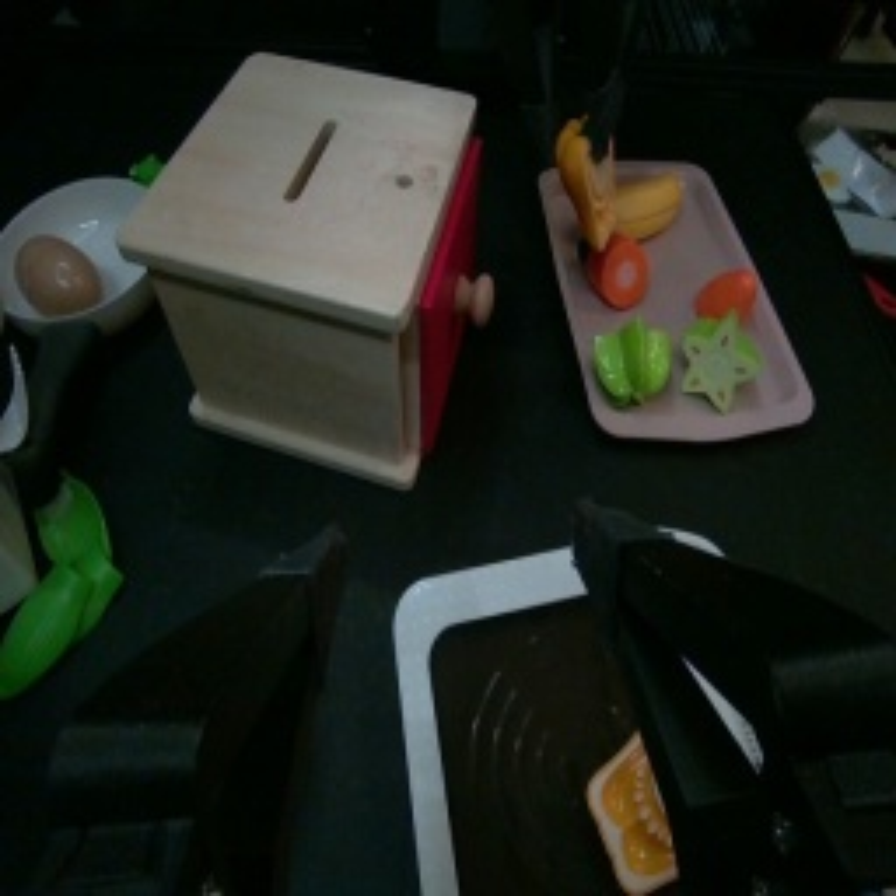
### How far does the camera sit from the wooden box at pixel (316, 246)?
269 mm

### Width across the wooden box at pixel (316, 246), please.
154 mm

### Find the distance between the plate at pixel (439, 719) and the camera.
279 mm

